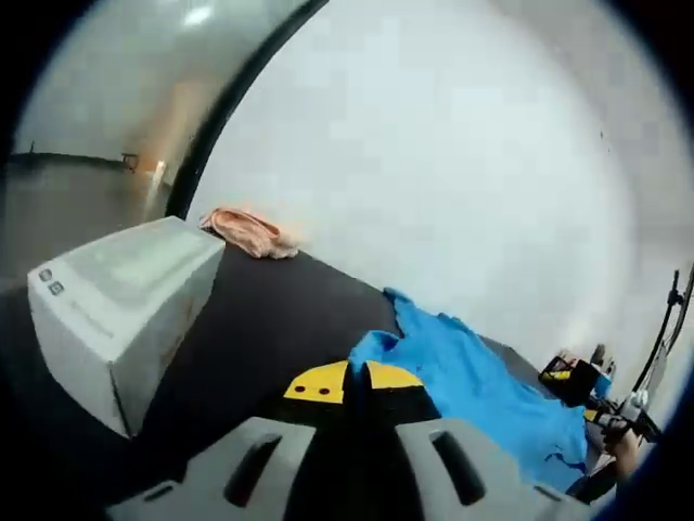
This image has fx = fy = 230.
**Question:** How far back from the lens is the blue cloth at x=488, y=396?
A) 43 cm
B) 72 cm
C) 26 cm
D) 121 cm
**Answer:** C) 26 cm

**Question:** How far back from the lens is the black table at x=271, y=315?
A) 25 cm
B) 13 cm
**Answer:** A) 25 cm

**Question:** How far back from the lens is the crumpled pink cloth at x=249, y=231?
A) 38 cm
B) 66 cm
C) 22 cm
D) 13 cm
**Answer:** A) 38 cm

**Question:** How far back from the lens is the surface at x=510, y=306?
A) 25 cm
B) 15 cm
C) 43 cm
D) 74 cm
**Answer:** D) 74 cm

